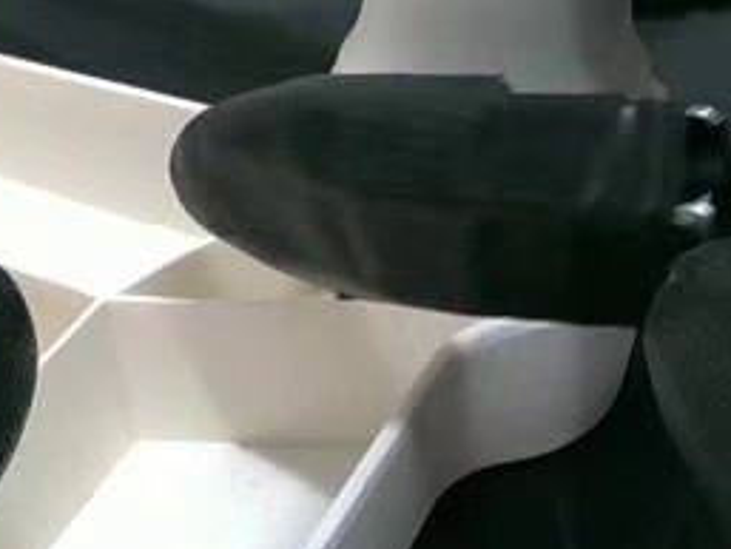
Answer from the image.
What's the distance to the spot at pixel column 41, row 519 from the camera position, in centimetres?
17.8 centimetres.
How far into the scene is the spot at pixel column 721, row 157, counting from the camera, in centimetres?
12.4 centimetres.
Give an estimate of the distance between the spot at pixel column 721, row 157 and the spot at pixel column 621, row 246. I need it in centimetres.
1.6 centimetres.
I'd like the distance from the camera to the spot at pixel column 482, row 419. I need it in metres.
0.179 metres.
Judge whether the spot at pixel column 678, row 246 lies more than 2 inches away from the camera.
Yes.
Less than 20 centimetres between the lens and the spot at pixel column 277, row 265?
Yes.
